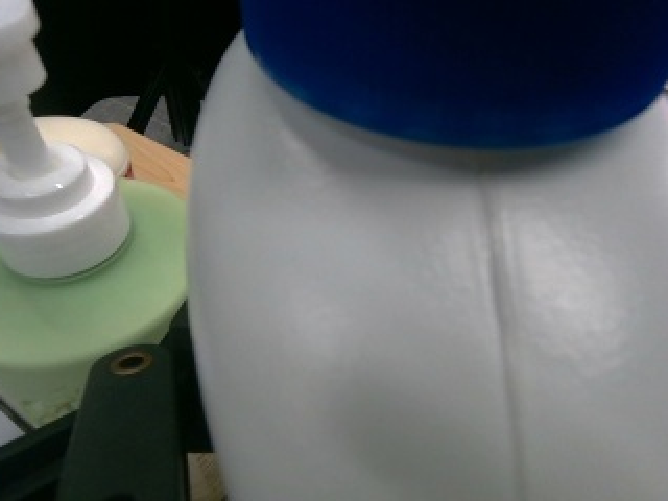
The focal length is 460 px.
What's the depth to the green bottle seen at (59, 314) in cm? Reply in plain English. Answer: It's 12.7 cm away.
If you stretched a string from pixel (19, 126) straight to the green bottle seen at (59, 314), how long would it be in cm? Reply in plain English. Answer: 5.0 cm or so.
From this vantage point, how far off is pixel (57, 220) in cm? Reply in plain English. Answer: Around 12.0 cm.
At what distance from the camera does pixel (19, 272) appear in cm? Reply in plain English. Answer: Looks like 12.9 cm.
